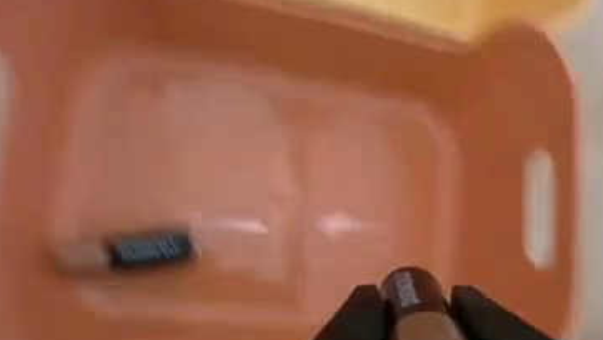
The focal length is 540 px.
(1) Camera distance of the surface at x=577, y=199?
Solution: Close to 19.0 cm.
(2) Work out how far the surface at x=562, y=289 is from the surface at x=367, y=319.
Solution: Approximately 13.1 cm.
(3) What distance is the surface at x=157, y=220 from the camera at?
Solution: Depth: 22.6 cm.
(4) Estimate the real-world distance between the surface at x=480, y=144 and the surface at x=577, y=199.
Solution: 5.9 cm
